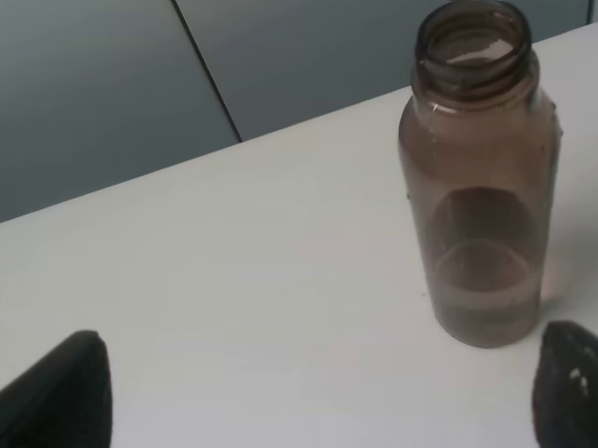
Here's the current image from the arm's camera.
Question: The bottle: how wide? Report lengths in cm. Return JSON.
Answer: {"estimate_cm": 6.6}

Question: Depth to the bottle, please. Report lengths in cm. Return JSON.
Answer: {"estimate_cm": 27.1}

